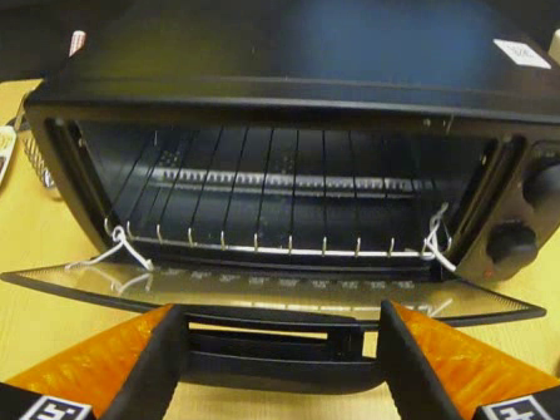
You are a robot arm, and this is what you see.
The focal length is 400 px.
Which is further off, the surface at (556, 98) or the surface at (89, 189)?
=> The surface at (89, 189)
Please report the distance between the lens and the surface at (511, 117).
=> 170 mm
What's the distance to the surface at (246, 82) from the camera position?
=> 185 mm
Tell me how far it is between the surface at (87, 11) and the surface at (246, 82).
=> 521 mm
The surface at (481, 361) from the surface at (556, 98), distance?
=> 175 mm
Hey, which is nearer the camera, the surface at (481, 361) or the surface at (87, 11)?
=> The surface at (481, 361)
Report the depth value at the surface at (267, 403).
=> 251 mm
